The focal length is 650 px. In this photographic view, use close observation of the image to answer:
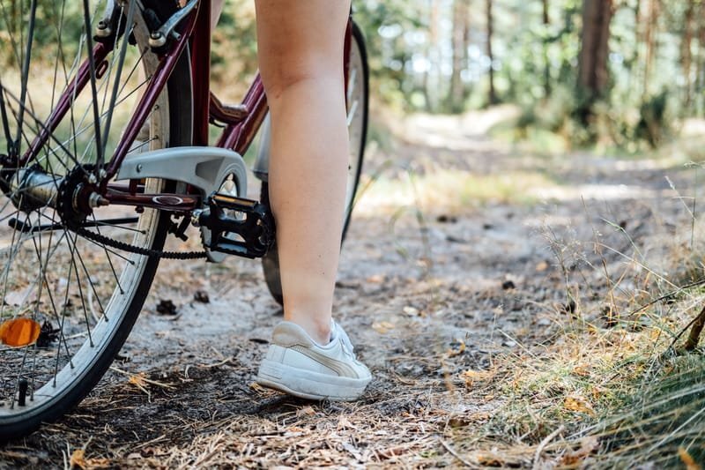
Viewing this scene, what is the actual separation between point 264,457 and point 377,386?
45cm

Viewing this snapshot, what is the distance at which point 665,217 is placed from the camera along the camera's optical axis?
3113 millimetres

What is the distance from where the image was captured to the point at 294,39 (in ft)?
4.03

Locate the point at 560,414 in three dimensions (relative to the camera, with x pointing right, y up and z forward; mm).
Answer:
(353, -304, 1109)

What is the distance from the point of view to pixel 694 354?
3.67ft

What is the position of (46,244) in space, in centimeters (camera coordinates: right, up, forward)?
(-97, -3, 207)

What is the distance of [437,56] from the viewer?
3628 centimetres

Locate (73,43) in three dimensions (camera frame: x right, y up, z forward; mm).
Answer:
(-2251, 1543, 5266)

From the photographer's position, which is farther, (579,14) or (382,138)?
(579,14)

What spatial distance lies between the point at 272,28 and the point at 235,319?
3.68ft

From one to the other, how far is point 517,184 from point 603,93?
5821mm

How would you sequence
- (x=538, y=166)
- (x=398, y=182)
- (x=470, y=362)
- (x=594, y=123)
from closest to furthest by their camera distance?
1. (x=470, y=362)
2. (x=398, y=182)
3. (x=538, y=166)
4. (x=594, y=123)

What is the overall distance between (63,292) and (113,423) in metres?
0.92

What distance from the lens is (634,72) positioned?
20500 mm

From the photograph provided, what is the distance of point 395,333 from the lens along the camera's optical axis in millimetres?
1931

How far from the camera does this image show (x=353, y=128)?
7.81 feet

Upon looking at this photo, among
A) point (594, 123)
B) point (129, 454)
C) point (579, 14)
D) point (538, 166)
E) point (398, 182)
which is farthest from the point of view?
point (579, 14)

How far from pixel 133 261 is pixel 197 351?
18.2 inches

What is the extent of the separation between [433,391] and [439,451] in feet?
1.03

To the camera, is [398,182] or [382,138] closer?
[398,182]

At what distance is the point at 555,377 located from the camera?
1.25 m

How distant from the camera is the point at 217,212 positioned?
53.5 inches
